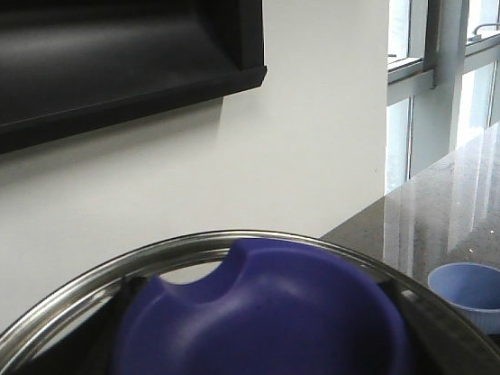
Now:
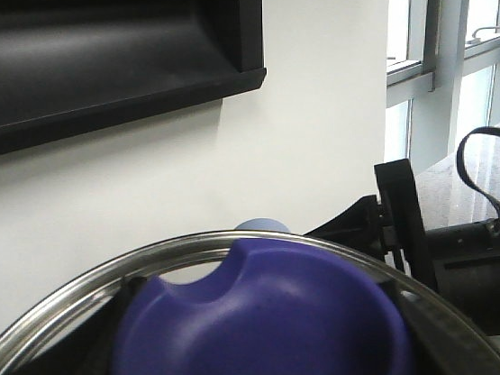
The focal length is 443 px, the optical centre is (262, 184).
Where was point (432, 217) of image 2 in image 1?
[434, 215]
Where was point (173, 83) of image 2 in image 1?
[173, 82]
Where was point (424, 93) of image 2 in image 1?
[425, 90]
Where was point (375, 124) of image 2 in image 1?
[376, 123]
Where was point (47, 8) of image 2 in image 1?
[45, 7]
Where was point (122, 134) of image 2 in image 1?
[122, 134]
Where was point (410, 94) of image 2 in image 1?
[411, 91]
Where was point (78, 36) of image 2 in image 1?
[77, 35]
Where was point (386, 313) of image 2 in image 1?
on the gripper
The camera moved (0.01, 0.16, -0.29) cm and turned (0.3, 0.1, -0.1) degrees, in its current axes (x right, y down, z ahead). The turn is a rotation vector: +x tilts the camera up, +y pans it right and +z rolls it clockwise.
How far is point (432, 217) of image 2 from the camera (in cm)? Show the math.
In image 1: (434, 215)
Lens distortion: small
With the camera's turn undone = (434, 215) rotated by (-0.3, -0.1, 0.1) degrees = (433, 218)
Disparity in x = 433 - 432 = 1 px, too small to triangulate
Estimated depth ≈ 81.2 cm
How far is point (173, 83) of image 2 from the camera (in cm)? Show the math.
In image 1: (173, 82)
Lens distortion: small
With the camera's turn undone = (173, 82) rotated by (-0.3, -0.1, 0.1) degrees = (172, 84)
Disparity in x = 172 - 173 = -1 px, too small to triangulate
Estimated depth ≈ 42.6 cm
